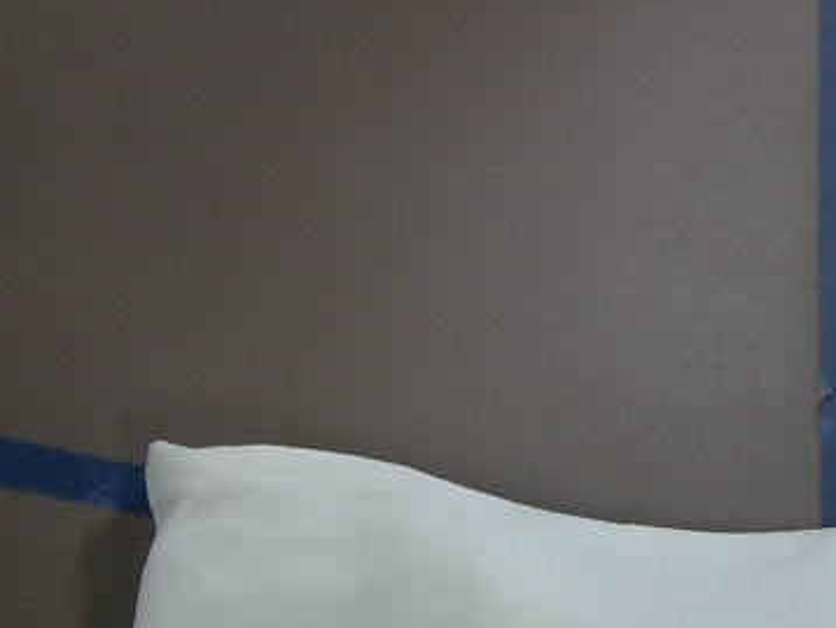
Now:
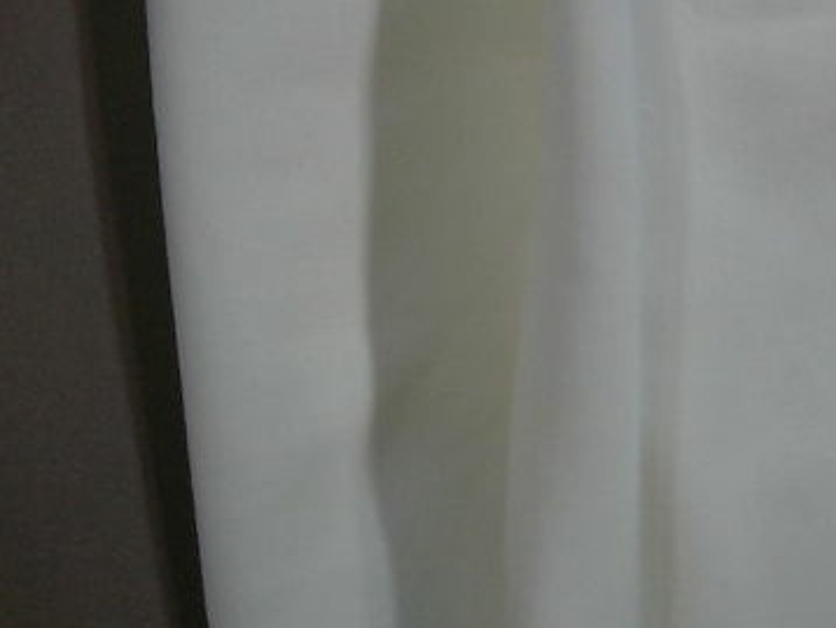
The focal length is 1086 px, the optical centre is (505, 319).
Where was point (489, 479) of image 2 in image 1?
out of view
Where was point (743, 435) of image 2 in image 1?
out of view
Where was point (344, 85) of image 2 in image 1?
out of view
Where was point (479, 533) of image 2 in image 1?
out of view
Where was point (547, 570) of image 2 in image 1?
out of view
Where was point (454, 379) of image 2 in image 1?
out of view
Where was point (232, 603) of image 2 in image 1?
out of view
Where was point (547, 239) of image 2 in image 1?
out of view
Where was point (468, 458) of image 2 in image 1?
out of view
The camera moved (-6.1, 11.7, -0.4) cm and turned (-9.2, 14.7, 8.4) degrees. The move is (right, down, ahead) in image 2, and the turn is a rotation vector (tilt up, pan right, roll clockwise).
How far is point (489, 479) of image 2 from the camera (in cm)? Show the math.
In image 1: out of view, so can't triangulate
Depth by eye ≈ 18.8 cm
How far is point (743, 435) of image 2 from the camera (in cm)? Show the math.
In image 1: out of view, so can't triangulate
Depth by eye ≈ 20.6 cm
